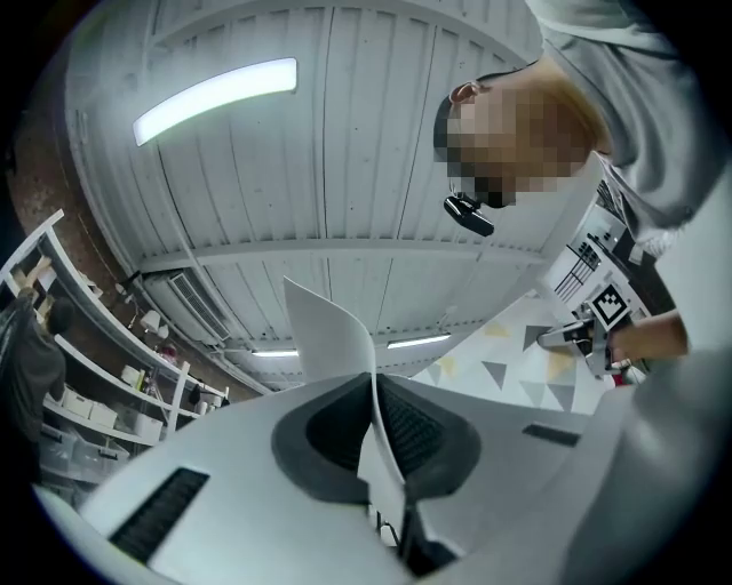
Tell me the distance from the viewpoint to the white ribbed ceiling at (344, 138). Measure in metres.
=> 1.026 metres
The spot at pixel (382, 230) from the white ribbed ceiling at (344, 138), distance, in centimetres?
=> 95.4 centimetres
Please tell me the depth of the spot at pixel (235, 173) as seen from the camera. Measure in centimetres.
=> 107.2 centimetres
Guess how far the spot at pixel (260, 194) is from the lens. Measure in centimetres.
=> 129.0 centimetres
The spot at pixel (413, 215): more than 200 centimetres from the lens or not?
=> no
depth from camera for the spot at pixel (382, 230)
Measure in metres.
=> 1.784 metres
